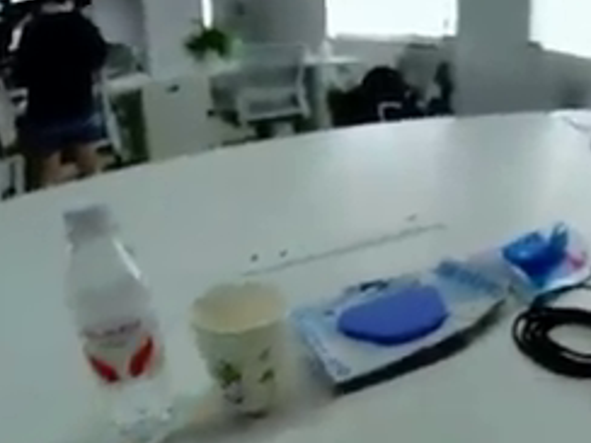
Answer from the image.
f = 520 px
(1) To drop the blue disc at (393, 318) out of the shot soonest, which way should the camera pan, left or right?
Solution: left
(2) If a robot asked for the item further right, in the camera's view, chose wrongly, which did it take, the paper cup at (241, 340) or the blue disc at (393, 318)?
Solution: the paper cup
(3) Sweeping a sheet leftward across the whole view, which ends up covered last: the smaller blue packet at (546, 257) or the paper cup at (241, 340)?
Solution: the paper cup
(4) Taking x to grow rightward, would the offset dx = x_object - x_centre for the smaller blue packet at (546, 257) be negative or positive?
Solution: positive
